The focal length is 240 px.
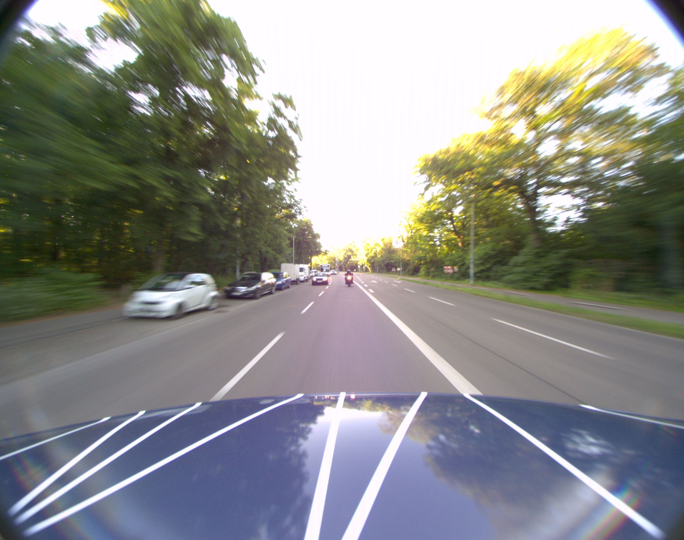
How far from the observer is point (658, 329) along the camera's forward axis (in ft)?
21.8

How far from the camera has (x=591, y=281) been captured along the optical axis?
12.9 metres

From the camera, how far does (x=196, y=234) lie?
1184 centimetres

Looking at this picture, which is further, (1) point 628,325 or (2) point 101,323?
(2) point 101,323

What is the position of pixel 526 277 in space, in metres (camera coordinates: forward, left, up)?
(15.72, -12.00, -0.34)

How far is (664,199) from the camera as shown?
845cm

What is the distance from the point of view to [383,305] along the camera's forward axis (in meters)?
11.3

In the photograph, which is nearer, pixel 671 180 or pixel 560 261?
pixel 671 180

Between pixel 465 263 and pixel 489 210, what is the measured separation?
5.82 m

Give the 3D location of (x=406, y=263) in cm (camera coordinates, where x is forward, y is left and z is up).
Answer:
(5043, -1332, 188)

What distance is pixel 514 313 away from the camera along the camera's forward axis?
30.2ft

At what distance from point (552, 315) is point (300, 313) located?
30.9 feet

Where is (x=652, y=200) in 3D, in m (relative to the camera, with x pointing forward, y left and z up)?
(9.65, -12.43, 2.90)

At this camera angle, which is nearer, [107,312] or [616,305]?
[107,312]

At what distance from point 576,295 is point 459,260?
43.2 ft

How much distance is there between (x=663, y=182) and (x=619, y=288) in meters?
5.16

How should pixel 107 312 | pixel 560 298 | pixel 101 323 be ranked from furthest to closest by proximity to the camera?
pixel 560 298 → pixel 107 312 → pixel 101 323

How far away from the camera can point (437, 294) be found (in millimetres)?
15957

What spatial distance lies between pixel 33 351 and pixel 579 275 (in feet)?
70.8

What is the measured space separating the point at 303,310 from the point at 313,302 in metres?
2.47

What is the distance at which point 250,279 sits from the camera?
48.7ft

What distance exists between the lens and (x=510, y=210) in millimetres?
24216

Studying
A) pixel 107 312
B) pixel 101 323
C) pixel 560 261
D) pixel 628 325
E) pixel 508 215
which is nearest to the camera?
pixel 628 325
